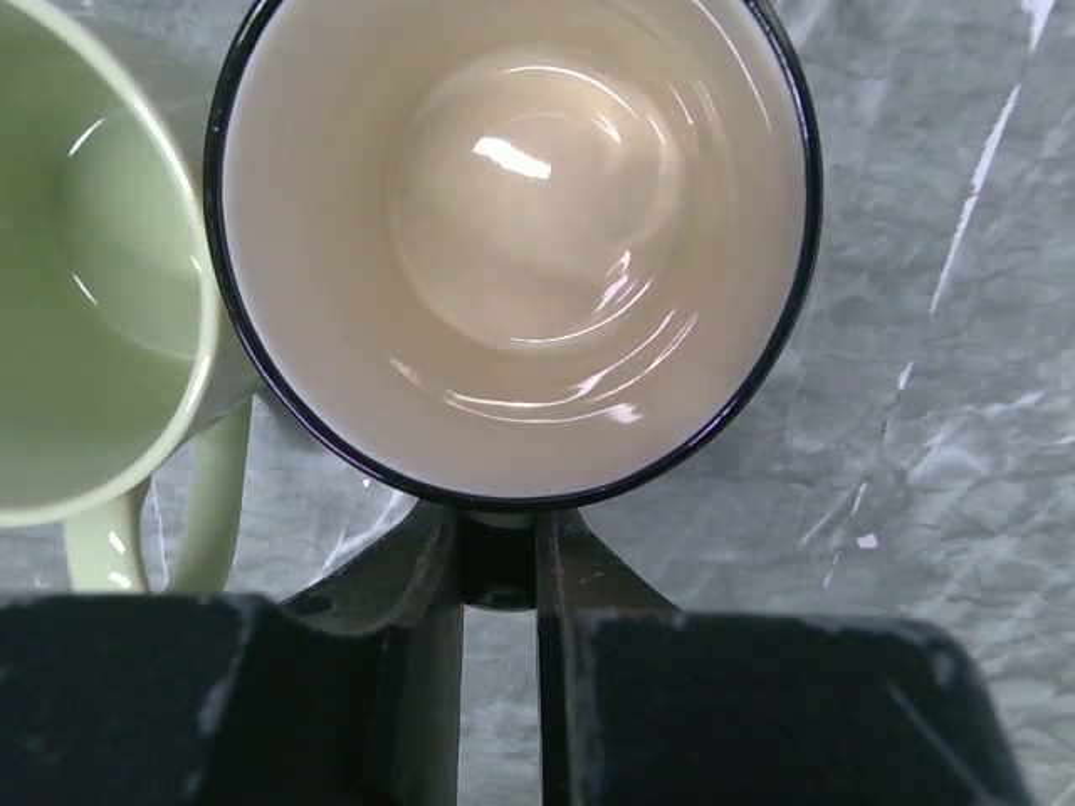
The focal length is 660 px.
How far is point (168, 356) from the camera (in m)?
0.192
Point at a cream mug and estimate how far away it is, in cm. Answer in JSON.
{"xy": [513, 235], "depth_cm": 12.7}
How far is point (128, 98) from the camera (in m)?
0.092
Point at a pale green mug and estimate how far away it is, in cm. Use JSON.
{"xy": [84, 252], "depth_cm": 18.2}
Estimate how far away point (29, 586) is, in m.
0.215
